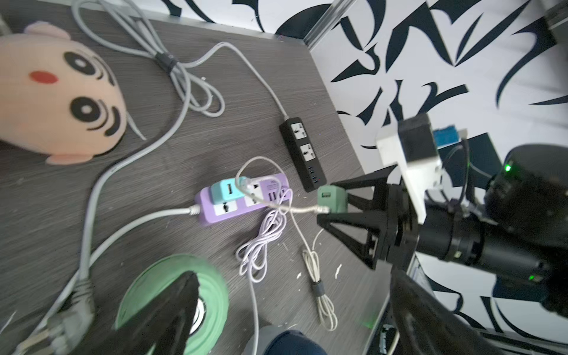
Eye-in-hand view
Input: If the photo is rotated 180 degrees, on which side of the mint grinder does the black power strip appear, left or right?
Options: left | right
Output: left
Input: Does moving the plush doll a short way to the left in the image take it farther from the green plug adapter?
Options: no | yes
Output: yes
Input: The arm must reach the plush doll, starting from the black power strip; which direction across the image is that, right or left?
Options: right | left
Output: left
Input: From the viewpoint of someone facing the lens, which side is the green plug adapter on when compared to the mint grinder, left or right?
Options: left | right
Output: left
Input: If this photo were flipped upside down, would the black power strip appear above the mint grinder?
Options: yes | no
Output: no
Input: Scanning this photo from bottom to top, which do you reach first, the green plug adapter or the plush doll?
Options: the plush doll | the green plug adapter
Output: the green plug adapter
